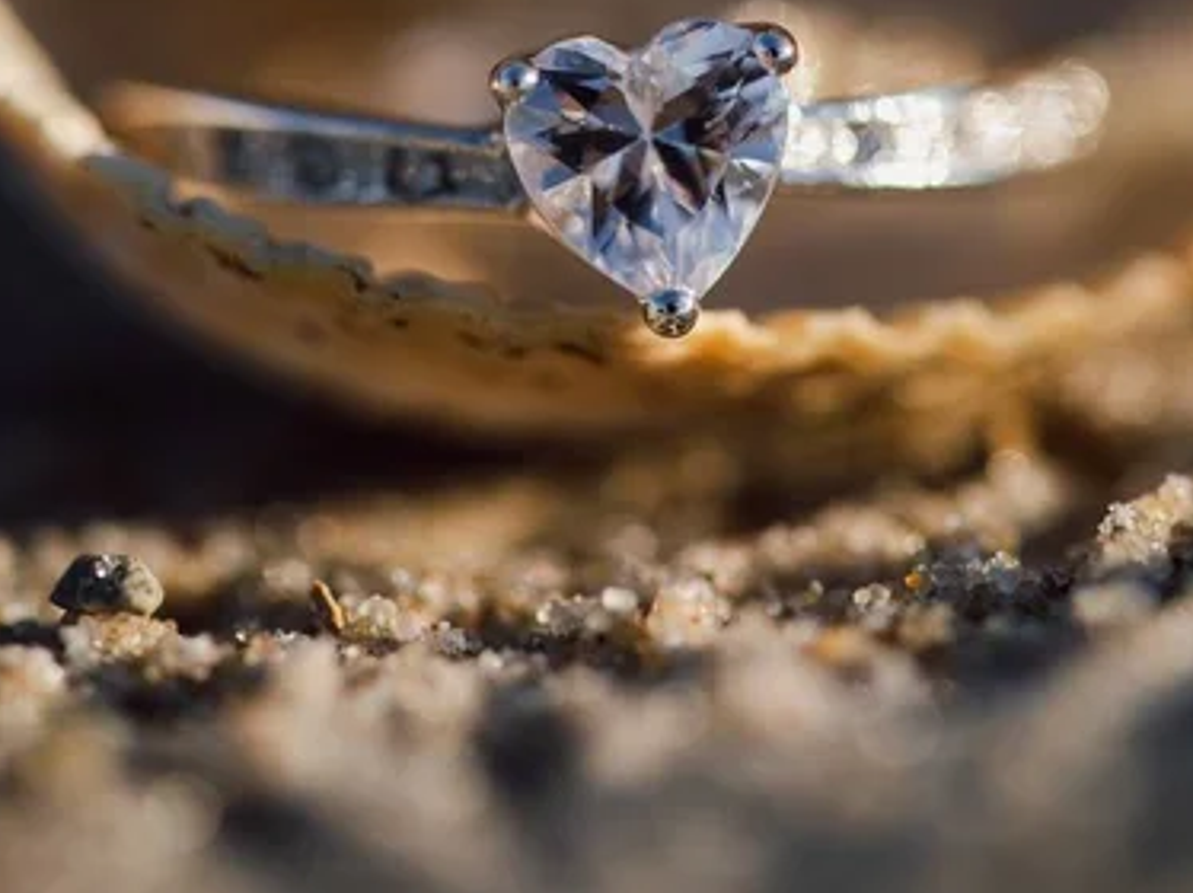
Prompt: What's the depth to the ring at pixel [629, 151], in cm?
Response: 6.6 cm

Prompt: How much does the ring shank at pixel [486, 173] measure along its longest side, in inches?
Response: 0.8 in

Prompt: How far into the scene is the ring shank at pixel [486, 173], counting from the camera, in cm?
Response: 6.9 cm

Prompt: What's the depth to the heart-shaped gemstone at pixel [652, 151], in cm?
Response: 6.6 cm

